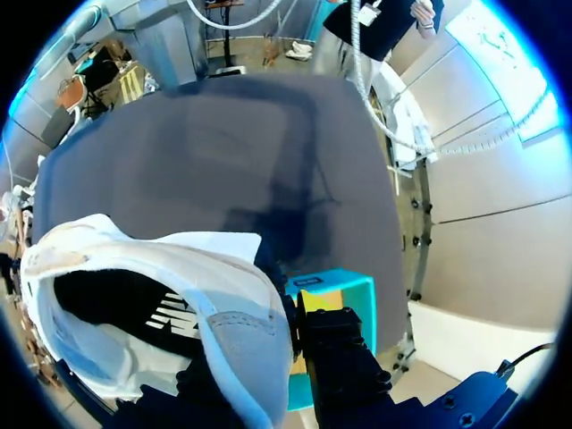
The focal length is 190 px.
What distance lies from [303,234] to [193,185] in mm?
298

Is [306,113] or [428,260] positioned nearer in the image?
[306,113]

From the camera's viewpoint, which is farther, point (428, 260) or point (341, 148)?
point (428, 260)

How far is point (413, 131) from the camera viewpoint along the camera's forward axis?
128.2 centimetres

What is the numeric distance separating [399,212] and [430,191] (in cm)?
44.7

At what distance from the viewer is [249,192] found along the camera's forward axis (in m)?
0.446

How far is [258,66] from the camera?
1.386m

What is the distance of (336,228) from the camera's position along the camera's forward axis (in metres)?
0.470

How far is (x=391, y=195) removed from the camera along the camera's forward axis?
0.515 meters

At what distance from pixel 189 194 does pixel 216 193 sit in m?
0.072

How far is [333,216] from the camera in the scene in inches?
18.60

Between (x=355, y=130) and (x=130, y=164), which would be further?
(x=355, y=130)

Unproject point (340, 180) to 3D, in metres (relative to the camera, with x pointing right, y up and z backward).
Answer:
(0.150, 0.104, -0.489)

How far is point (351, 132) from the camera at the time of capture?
0.520 m

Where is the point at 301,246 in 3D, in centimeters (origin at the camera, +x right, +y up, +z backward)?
(4.1, -6.6, -44.9)

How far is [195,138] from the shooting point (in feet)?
1.442

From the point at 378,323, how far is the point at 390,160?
4.819 feet
